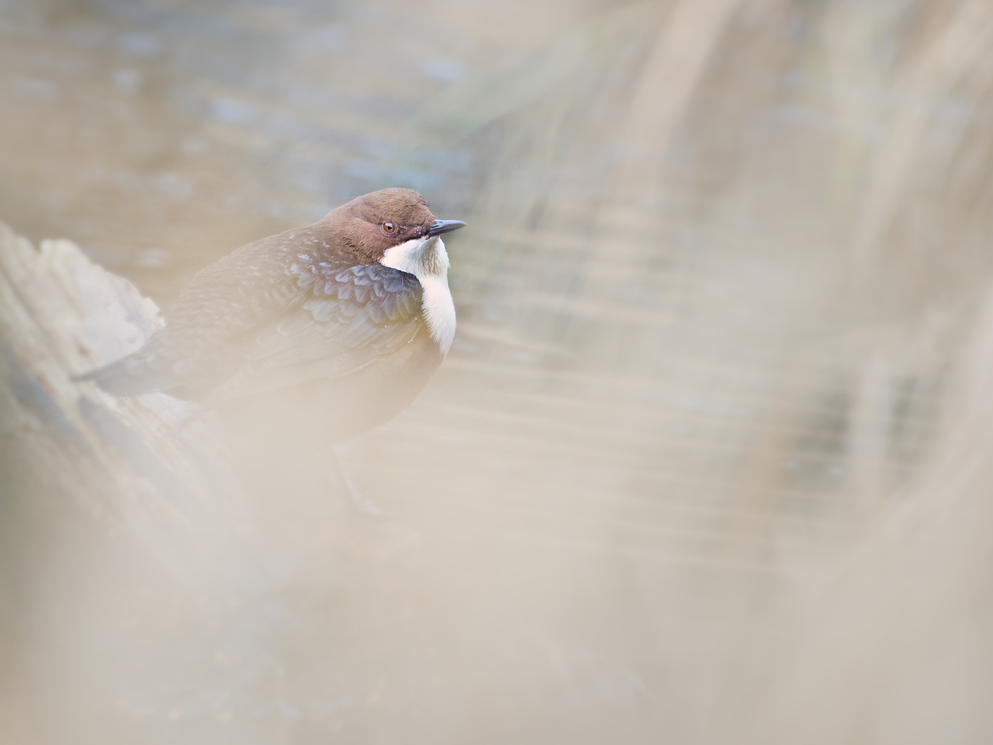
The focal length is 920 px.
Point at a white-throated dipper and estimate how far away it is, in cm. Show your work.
Position in the image: (310, 323)
Endpoints: (112, 394), (445, 270)
Size in pixels = sqrt((445 - 112)^2 + (394 - 270)^2) = 355 px
Physical size ≈ 14.5 cm
Distance from the camera = focal length * physical size / size in pixels = 920 * 14.5 / 355 = 37.6 cm
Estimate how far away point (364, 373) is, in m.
0.381
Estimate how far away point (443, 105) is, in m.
0.441
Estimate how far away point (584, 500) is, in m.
0.540
